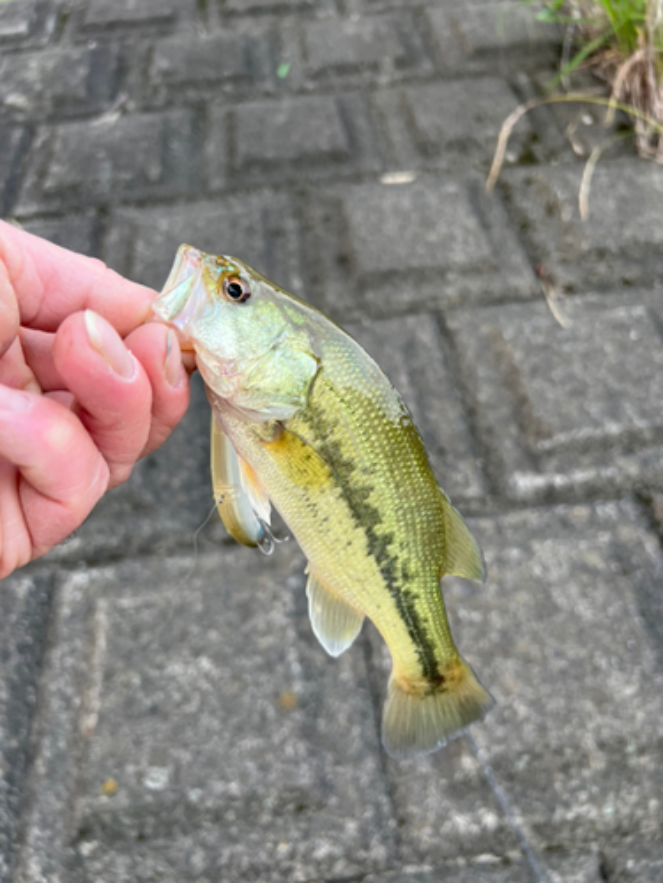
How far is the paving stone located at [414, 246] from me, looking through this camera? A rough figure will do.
0.91 m
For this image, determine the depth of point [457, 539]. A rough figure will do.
0.52 m
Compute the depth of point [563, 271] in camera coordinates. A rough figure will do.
0.89 m
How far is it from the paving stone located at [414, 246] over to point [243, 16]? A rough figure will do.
0.62 m
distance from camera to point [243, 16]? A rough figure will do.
1.29 m
